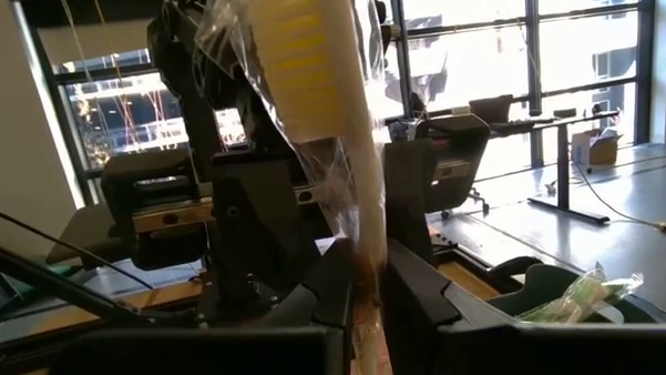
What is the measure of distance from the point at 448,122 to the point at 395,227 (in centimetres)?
7.5

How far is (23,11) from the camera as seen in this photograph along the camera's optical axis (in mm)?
2755

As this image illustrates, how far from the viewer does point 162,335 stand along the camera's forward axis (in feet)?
0.113

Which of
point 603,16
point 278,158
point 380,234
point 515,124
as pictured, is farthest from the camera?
point 603,16

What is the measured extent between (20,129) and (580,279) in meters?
3.681

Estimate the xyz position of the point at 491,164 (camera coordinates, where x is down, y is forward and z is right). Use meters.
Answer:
(-0.247, 3.883, 1.722)

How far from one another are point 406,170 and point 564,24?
4870 mm

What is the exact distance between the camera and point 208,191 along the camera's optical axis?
17.0 cm

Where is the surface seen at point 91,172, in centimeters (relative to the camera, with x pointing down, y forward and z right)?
(-13.2, 313.6, -212.8)

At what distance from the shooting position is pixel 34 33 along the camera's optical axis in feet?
9.165

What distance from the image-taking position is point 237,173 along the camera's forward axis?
0.480 ft

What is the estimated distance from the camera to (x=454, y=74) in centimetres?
367.9

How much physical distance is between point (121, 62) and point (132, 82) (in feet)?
0.581

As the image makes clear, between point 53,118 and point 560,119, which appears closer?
point 560,119

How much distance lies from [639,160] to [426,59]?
2666 millimetres

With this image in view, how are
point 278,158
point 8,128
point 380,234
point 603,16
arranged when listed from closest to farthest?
point 380,234 → point 278,158 → point 8,128 → point 603,16

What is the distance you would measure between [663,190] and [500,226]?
1477 millimetres

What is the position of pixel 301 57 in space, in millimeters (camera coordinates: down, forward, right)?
(-29, 81, -7)

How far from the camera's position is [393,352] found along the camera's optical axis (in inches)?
3.21

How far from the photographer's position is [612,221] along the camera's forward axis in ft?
8.604

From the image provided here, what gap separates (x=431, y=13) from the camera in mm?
3572

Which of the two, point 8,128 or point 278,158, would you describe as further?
point 8,128

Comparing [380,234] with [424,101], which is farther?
[424,101]
